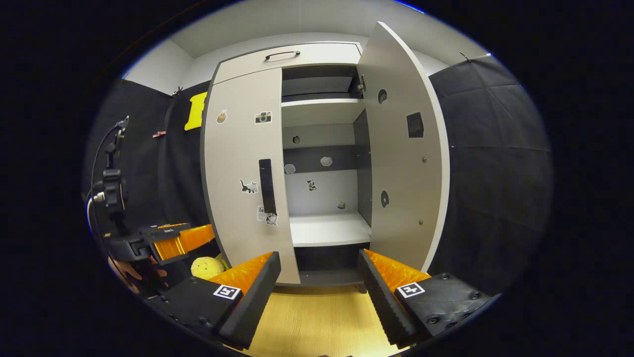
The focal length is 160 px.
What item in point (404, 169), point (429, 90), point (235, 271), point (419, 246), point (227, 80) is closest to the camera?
point (235, 271)

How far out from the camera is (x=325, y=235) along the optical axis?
455mm

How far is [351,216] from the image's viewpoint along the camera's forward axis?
0.59 meters

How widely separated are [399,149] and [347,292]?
23.64 inches

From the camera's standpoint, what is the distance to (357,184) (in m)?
0.64

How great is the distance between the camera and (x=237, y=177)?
1.137 feet

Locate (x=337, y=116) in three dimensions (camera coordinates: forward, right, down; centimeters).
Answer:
(52.6, 7.1, -26.9)

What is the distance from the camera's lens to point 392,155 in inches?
10.28

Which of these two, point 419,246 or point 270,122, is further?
point 270,122

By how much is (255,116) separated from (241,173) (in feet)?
0.52

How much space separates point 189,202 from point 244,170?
0.72 m

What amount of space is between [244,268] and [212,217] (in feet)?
1.18

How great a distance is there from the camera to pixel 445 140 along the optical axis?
0.13 m

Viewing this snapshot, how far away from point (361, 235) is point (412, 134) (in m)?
0.36

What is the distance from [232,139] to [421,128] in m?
0.38

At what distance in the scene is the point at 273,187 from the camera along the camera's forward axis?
1.101 ft

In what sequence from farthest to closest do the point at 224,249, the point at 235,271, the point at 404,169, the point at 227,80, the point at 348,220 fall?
the point at 348,220 > the point at 224,249 > the point at 227,80 > the point at 404,169 > the point at 235,271

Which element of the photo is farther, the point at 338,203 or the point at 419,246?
the point at 338,203

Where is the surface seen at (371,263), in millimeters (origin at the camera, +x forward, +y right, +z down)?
(114, 46, 79)

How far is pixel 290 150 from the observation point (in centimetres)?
62.9

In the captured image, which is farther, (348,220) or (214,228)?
(348,220)

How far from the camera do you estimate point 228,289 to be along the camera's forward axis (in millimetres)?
62

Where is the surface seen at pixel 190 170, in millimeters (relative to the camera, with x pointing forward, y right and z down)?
(702, -740, -76)
